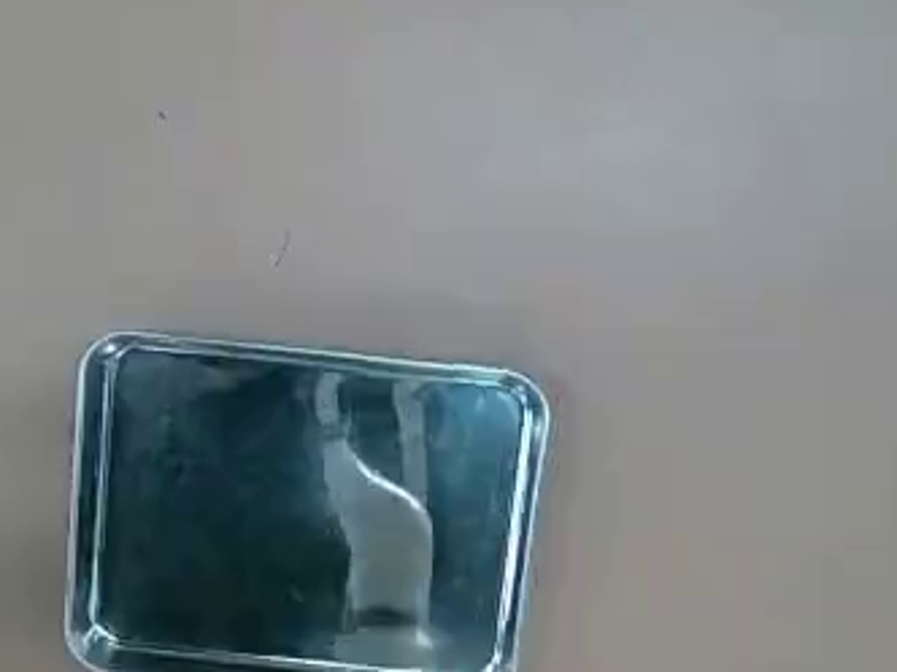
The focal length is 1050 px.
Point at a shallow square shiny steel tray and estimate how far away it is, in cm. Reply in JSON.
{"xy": [298, 522], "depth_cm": 61.3}
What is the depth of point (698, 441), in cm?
60.5
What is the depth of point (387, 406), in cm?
60.1
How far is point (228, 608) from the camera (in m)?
0.62
